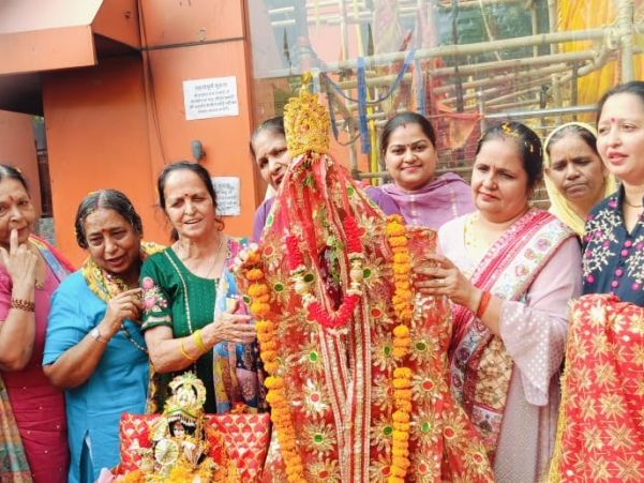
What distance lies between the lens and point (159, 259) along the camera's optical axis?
7.50 ft

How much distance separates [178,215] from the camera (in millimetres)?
2264

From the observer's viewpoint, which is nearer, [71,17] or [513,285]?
[513,285]

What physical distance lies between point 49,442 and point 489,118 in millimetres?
3389

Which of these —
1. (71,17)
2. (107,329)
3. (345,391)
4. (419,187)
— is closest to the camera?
(345,391)

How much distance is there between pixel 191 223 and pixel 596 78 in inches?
128

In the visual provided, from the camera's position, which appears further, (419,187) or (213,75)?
(213,75)

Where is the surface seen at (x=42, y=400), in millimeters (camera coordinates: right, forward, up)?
(-1216, 2508, -690)

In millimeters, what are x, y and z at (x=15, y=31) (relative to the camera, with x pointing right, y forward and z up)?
(-2059, 3877, 1412)

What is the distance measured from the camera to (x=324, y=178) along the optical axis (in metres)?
1.67

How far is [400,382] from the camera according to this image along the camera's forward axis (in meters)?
1.74

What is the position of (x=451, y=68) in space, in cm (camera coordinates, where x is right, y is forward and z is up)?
(97, 428, 130)

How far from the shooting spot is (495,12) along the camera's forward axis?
4.37 meters

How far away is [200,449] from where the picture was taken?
6.33 feet

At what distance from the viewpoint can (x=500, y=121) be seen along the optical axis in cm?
412

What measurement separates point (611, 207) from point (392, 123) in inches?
44.3

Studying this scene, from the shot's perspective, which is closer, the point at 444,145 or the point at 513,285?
the point at 513,285

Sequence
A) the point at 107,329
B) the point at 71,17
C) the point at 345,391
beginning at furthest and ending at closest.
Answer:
1. the point at 71,17
2. the point at 107,329
3. the point at 345,391

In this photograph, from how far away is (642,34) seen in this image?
383 centimetres

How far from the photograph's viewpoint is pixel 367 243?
176 cm

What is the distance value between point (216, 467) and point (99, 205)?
1.15 m

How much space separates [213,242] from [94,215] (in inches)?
19.4

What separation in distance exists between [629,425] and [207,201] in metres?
1.64
